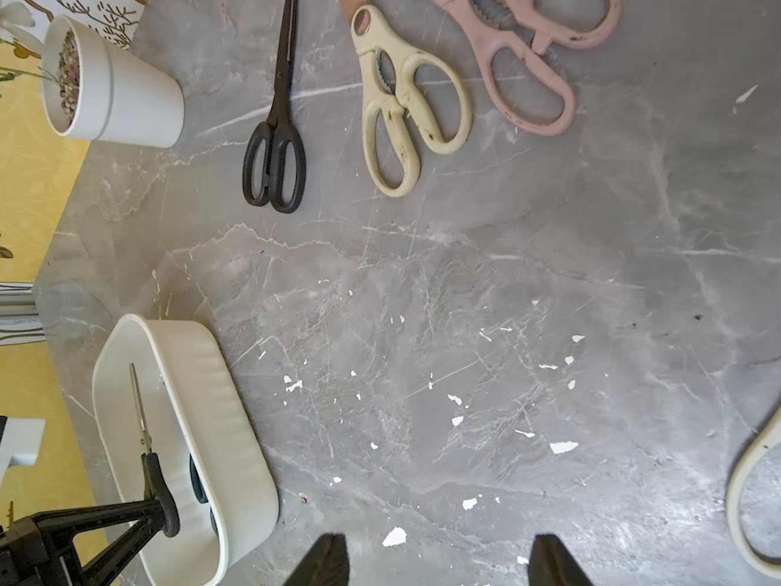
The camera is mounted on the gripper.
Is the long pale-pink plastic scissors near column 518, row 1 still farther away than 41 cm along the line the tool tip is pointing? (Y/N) N
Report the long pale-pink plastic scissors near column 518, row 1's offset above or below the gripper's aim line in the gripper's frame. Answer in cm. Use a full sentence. The up/down move of the end effector in its own frame that lines it up with the long pale-pink plastic scissors near column 518, row 1 is 14.4 cm up.
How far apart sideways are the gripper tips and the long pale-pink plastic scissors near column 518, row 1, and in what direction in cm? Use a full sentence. Compared with the fingertips, the long pale-pink plastic scissors near column 518, row 1 sit off to the side by 5.0 cm right.
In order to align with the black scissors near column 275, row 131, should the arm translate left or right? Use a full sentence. From the hand's current position, the black scissors near column 275, row 131 are to the left.
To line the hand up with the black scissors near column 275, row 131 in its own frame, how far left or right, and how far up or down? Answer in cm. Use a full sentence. In the gripper's frame, pointing the fingers straight at the black scissors near column 275, row 131 calls for a shift of 13.0 cm left and 7.9 cm up.
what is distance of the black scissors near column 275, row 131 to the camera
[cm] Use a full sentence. The distance between the camera and the black scissors near column 275, row 131 comes out to 33.3 cm.
